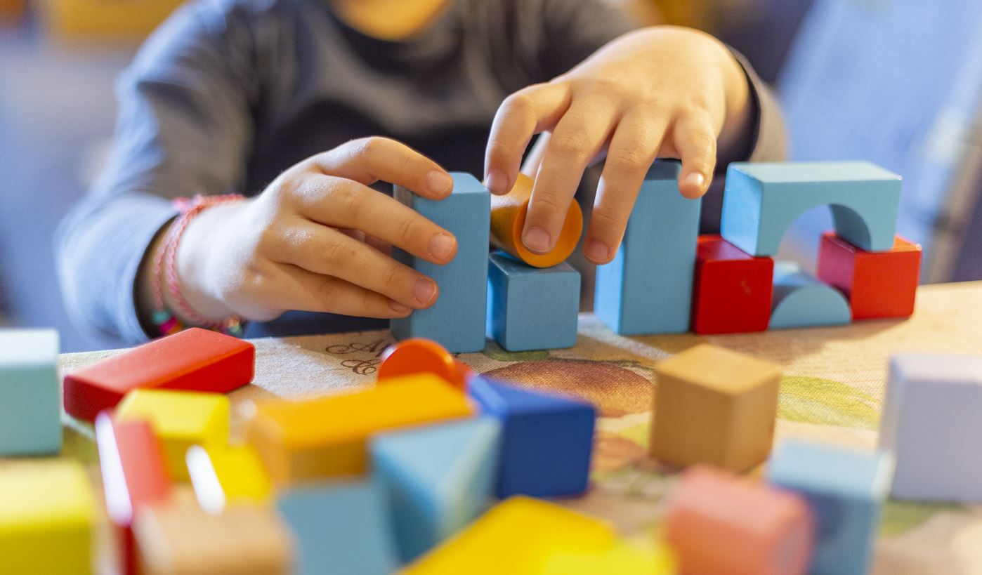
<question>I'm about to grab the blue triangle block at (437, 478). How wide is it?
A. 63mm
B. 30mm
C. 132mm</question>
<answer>B.</answer>
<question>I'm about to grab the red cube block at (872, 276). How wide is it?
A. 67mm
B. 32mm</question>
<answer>B.</answer>
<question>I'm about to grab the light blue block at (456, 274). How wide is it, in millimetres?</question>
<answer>30mm.</answer>
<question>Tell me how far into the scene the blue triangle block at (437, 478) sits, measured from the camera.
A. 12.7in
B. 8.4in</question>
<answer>A.</answer>
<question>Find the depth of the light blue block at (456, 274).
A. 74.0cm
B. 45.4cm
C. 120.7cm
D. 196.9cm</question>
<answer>B.</answer>
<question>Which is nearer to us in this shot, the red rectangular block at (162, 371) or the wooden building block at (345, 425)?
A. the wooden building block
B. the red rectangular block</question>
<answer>A.</answer>
